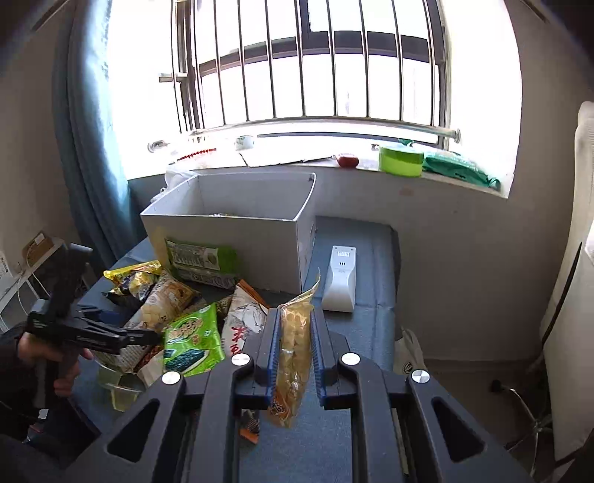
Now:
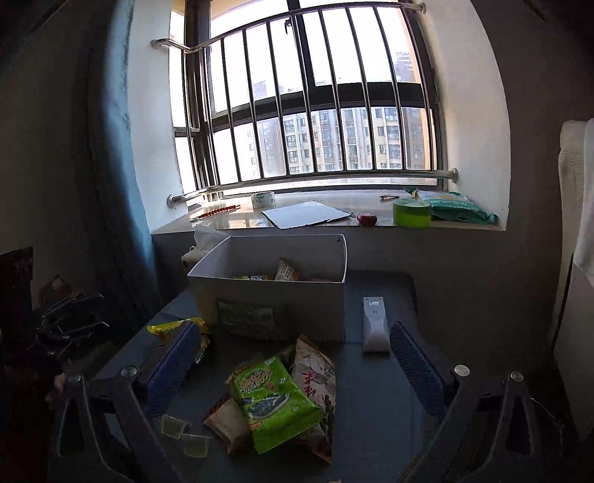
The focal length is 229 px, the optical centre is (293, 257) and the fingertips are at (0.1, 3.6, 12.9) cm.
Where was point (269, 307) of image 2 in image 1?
[216, 247]
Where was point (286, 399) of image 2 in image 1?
[204, 357]
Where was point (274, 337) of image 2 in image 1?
[223, 284]
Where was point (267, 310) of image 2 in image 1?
[213, 250]
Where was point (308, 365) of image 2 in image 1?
[241, 318]
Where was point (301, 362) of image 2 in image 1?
[234, 313]
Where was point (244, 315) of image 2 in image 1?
[191, 256]
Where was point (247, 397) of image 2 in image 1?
[169, 349]
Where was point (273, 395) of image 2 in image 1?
[194, 350]
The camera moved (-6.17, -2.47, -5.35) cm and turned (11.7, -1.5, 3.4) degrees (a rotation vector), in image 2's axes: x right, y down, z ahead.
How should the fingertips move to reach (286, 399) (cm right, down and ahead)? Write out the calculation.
Match in image 1: (204, 357)
Lens distortion: too large to triangulate
Estimated depth ≈ 21.3 cm
Right of the camera ≈ -0.7 cm
Down from the camera ≈ 15.3 cm
Offset = (right, down, depth) - fingertips = (-0.7, 15.3, 21.3) - (0.1, 3.6, 12.9) = (-0.8, 11.7, 8.4) cm
Between the fingers? no
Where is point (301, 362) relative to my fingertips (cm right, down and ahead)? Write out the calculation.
Match in image 1: (234, 313)
Lens distortion: small
With the camera's turn undone = (234, 313) rotated by (-11.7, 1.5, -3.4) degrees = (241, 369)
Shift in x = 241 - 301 = -60 px
Pixels from centre = 241 - 293 = -52 px
Depth = (focal length · move right - pixels from centre · move ahead) / shift = (229 · (-6.17) - (-52) · (-5.35)) / (-60) = (-1412.93 - 278.2) / (-60) = -1691.13 / (-60) = 28.2 cm
Right of the camera ≈ 1.1 cm
Down from the camera ≈ 13.9 cm
Offset = (right, down, depth) - fingertips = (1.1, 13.9, 28.2) - (0.1, 3.6, 12.9) = (1.0, 10.3, 15.3) cm
Between the fingers? no
